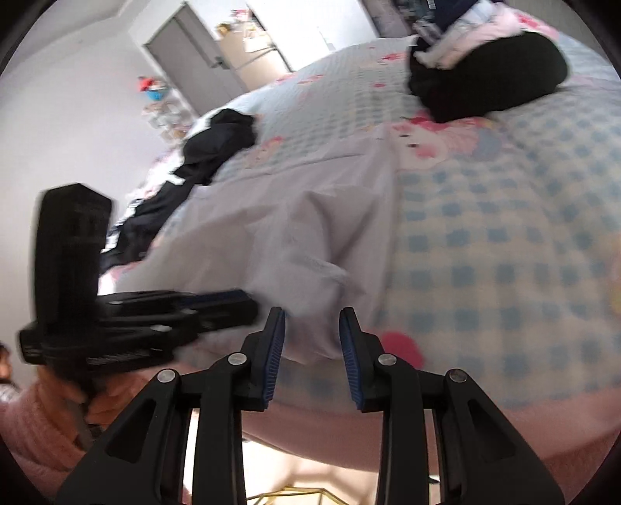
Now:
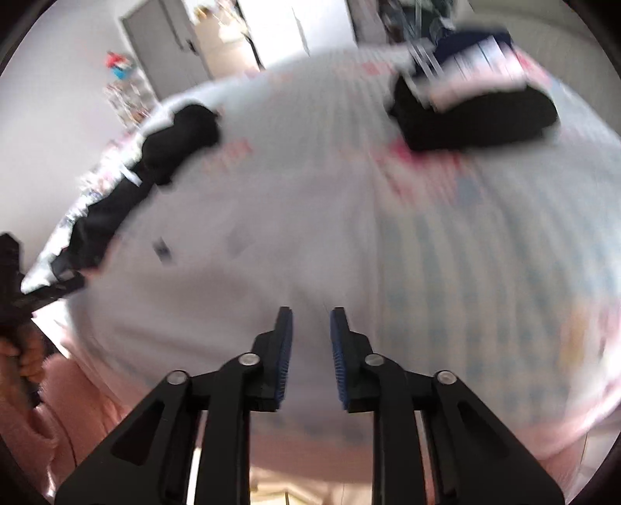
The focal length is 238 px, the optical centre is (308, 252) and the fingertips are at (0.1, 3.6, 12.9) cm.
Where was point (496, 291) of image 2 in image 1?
[529, 237]
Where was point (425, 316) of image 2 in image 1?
[449, 275]
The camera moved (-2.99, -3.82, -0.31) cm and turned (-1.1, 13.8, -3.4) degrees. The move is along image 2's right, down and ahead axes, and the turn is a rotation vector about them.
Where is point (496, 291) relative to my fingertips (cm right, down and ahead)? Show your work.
In image 1: (529, 237)
Lens distortion: too large to triangulate
Depth ~ 13.7 cm
Right of the camera ~ 14.3 cm
Down from the camera ~ 2.9 cm
From the fingertips = (right, down, depth) - fingertips = (14.3, 2.9, 13.7) - (0.1, 3.6, 12.9) = (14.2, -0.7, 0.8) cm
Would the fingertips close on that exact spot? no
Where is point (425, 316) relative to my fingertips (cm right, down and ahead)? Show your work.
In image 1: (449, 275)
Lens distortion: too large to triangulate
Depth ~ 15.0 cm
Right of the camera ~ 8.3 cm
Down from the camera ~ 4.5 cm
From the fingertips = (right, down, depth) - fingertips = (8.3, 4.5, 15.0) - (0.1, 3.6, 12.9) = (8.2, 0.9, 2.1) cm
Would the fingertips close on that exact spot? no
